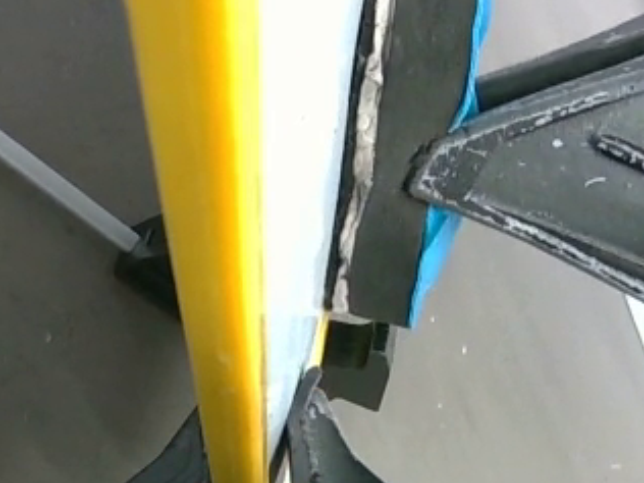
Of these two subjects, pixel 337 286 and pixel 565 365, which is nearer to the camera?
pixel 337 286

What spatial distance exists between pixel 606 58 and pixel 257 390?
11.1cm

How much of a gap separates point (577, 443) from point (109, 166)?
24.8 centimetres

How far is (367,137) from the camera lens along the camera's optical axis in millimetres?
149

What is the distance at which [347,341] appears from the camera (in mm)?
199

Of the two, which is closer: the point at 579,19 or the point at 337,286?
the point at 337,286

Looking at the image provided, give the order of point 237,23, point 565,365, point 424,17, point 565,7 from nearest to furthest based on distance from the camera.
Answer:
1. point 237,23
2. point 424,17
3. point 565,365
4. point 565,7

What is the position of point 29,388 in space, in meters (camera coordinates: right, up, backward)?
(-0.056, -0.028, -0.148)

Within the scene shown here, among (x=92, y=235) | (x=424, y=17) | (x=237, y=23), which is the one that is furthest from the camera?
(x=92, y=235)

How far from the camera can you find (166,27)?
0.186 feet

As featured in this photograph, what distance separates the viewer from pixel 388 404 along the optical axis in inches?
9.46

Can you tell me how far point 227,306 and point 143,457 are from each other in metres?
0.099

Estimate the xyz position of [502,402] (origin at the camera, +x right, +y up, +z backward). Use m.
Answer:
(0.067, -0.060, -0.299)

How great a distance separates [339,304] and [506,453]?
0.157 metres

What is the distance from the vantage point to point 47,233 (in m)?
0.162

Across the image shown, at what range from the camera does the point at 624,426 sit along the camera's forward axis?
0.390m

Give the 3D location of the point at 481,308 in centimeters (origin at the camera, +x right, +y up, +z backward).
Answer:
(6.0, -2.6, -30.6)

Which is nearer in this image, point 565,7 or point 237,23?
point 237,23

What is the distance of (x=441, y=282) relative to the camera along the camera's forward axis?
0.286 m

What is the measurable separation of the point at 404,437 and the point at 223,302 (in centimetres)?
17.7

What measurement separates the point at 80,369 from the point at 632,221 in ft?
0.383

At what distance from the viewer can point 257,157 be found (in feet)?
0.230

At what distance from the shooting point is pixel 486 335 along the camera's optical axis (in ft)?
0.993
